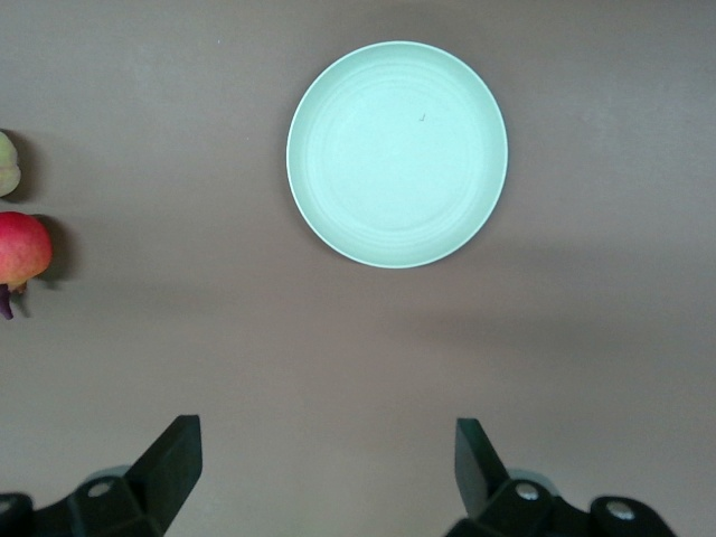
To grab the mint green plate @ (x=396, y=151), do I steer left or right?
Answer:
right
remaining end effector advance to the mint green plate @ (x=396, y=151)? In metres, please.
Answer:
0.315
